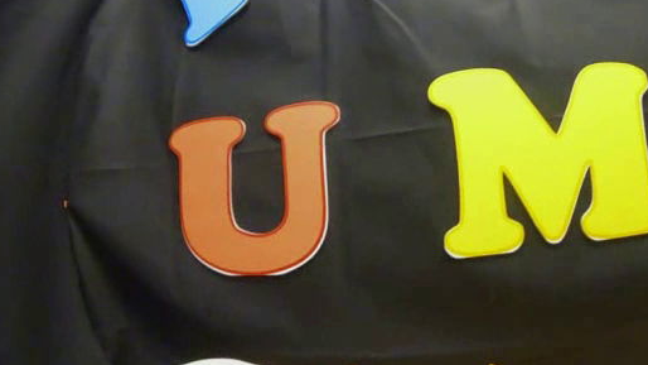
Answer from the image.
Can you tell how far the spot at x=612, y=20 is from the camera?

About 48.5 cm

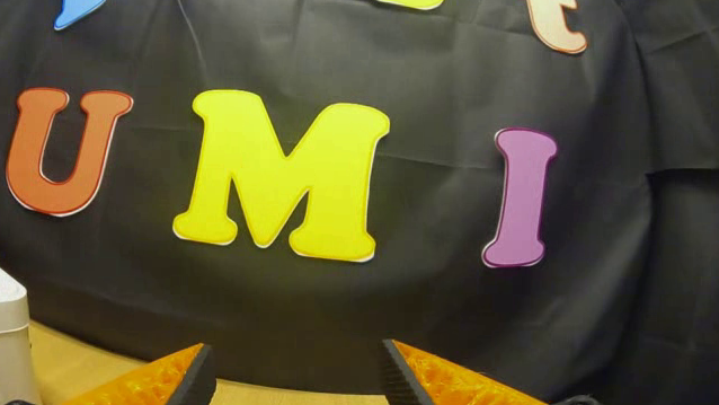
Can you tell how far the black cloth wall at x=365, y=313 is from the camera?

About 63.9 cm

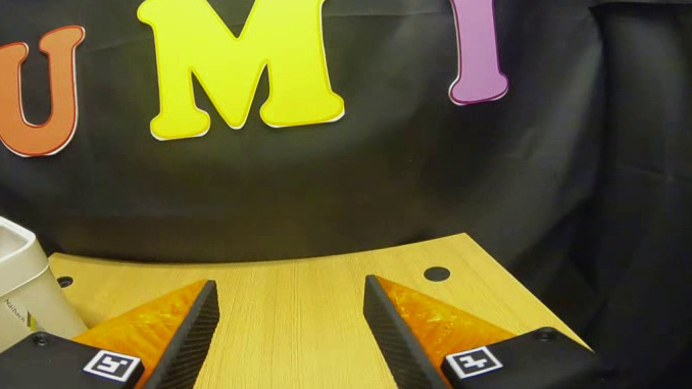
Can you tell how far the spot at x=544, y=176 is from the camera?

About 75.0 cm

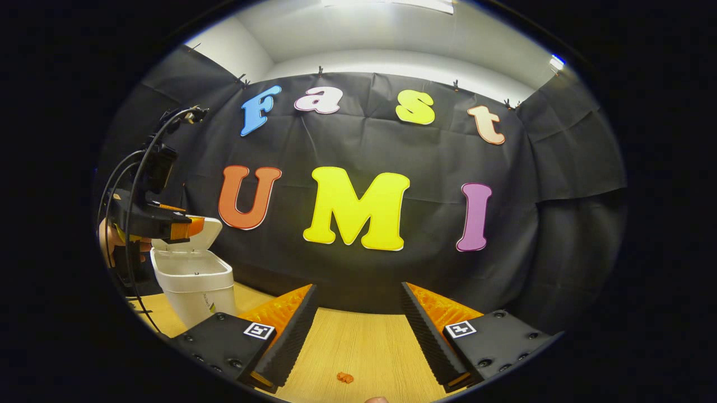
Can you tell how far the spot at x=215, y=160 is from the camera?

About 60.6 cm

